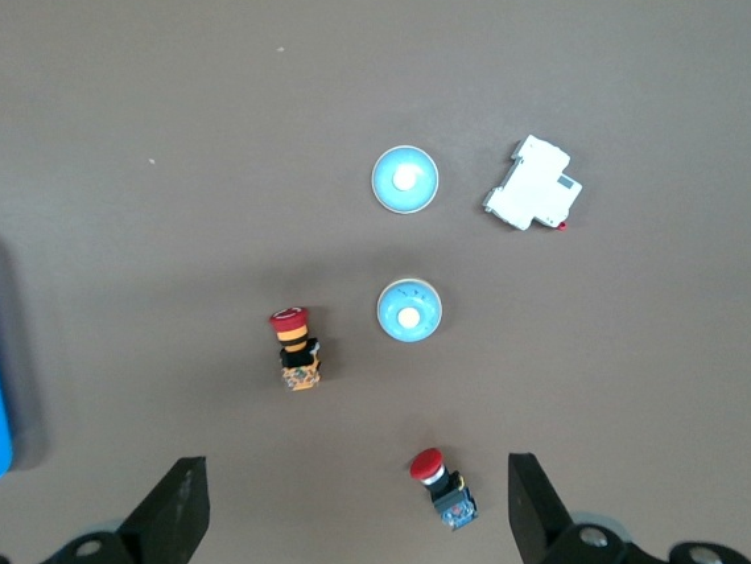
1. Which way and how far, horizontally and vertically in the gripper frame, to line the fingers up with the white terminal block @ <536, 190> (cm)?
right: 14.5, then up: 10.3
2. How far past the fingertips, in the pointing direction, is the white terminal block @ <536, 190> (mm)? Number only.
310
